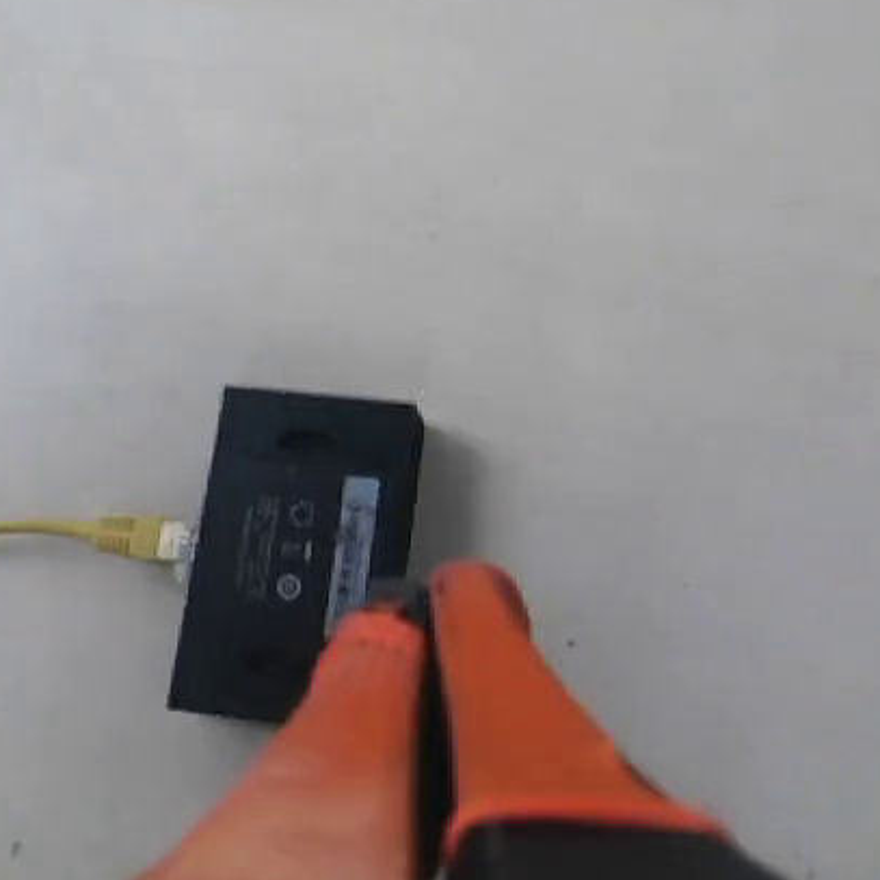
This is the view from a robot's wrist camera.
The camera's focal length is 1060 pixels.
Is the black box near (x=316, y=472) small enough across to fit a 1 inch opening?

Nope

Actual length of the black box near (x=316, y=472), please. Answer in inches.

around 3.2 inches

